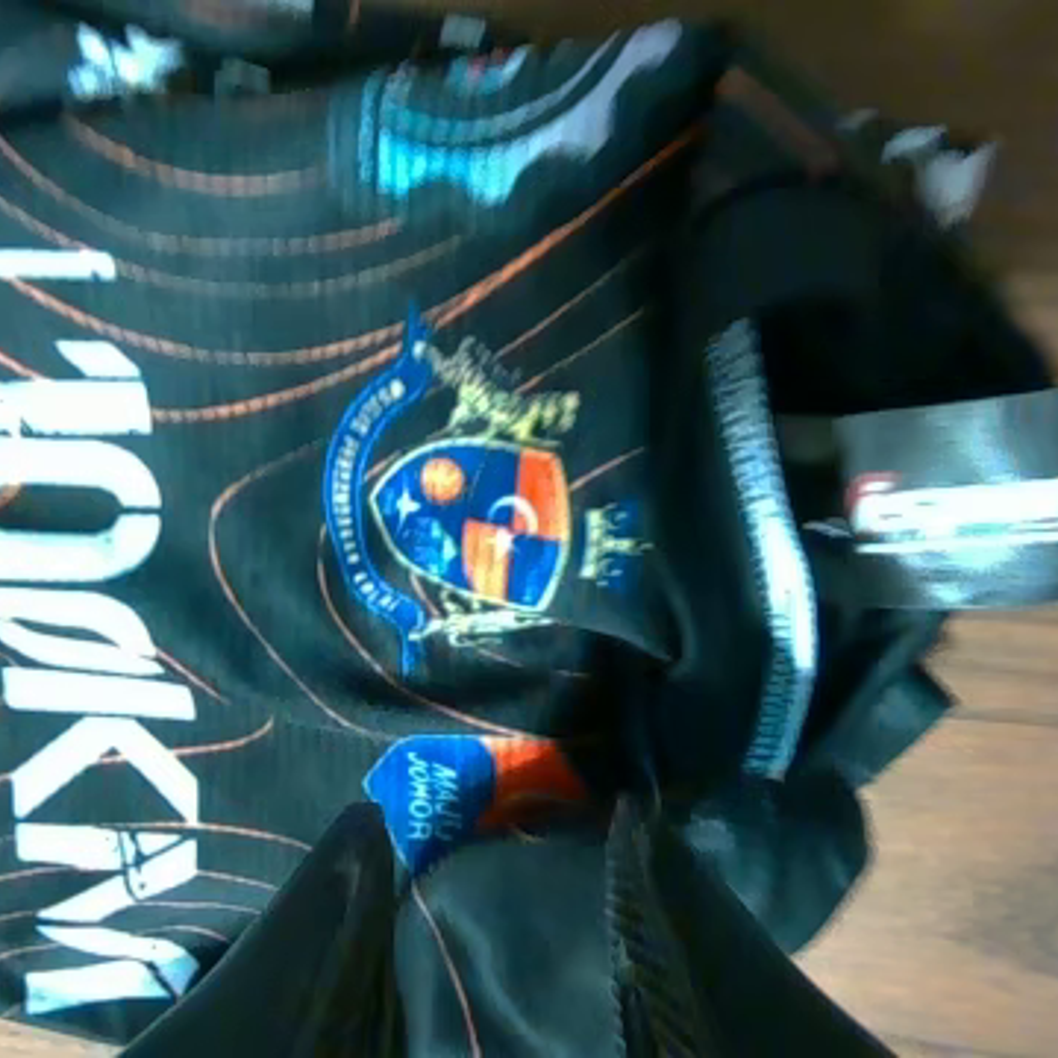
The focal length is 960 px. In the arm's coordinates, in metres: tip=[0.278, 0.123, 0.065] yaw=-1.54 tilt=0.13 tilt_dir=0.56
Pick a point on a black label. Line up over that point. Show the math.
Black label: at (1053, 495)
Spot straight below the gripper: (516, 651)
Error right in the picture ≈ 0.060 m
Error up in the picture ≈ 0.034 m
Picture right, in the arm's axes = (cos(yaw), sin(yaw)) = (cos(-1.54), sin(-1.54)) = (0.031, -1.000)
Picture up, in the arm's axes = (-sin(yaw), cos(yaw)) = (1.000, 0.031)
Move = error right × picture right + error up × picture up = 0.060 × (0.031, -1.000) + 0.034 × (1.000, 0.031) = (0.036, -0.059) m
New position = tip + move = (0.278, 0.123) + (0.036, -0.059) = (0.314, 0.064) m
Length of the move = √(0.036² + (-0.059)²) = 0.069 m
Lined up already (within 0.02 m)? 0.069 ≥ 0.02, so no
